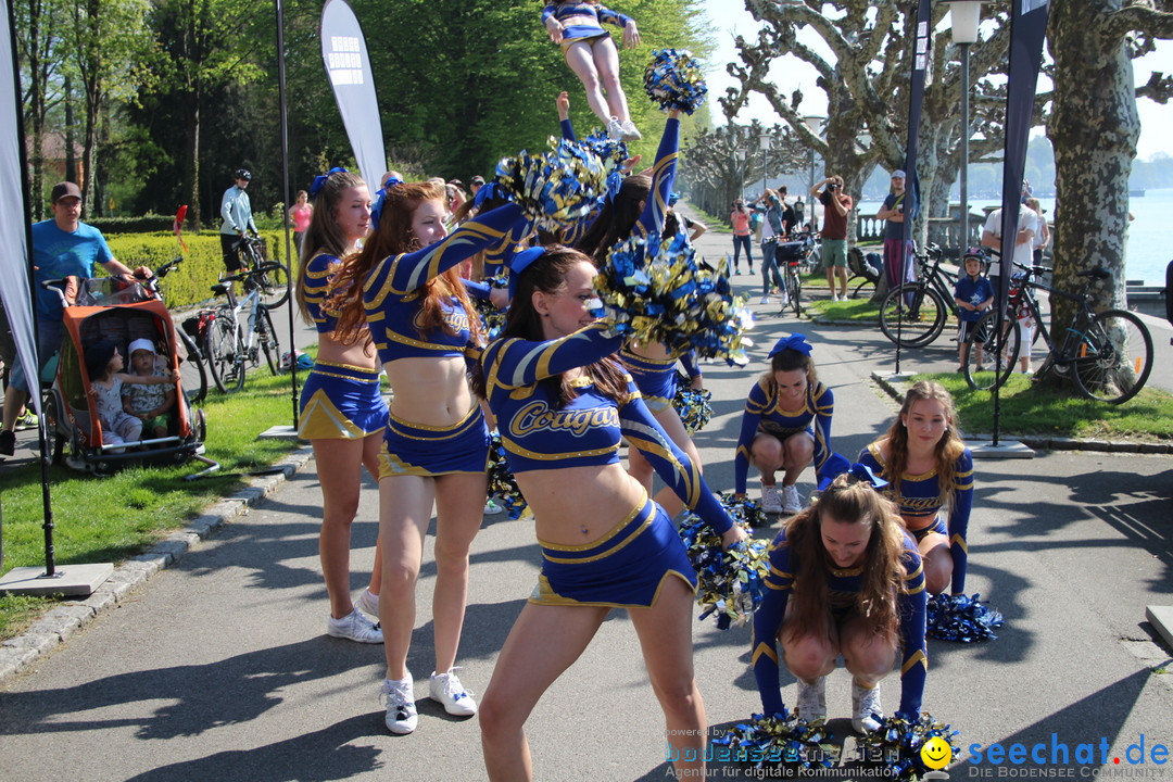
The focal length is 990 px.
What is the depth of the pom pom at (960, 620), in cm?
465.6
